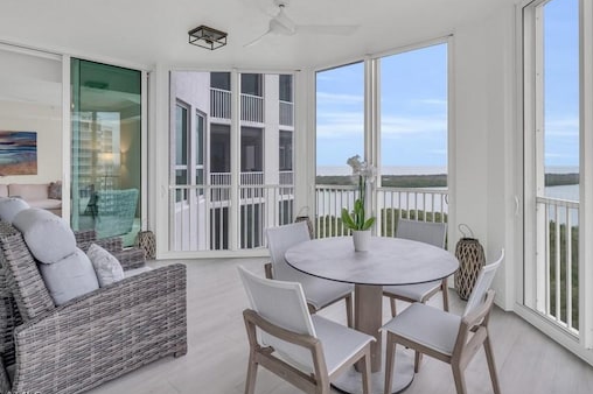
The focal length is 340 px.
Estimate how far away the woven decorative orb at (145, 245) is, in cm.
440.2
